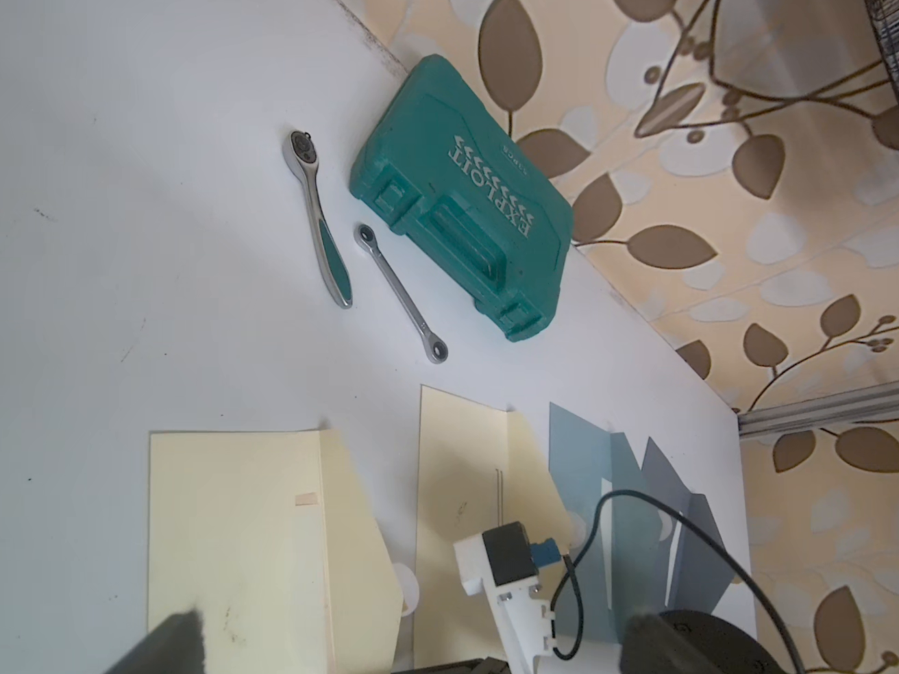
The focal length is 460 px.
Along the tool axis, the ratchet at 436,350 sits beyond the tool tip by 338 millimetres.
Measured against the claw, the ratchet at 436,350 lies right.
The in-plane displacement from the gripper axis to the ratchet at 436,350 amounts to 22 millimetres to the right and 85 millimetres down.
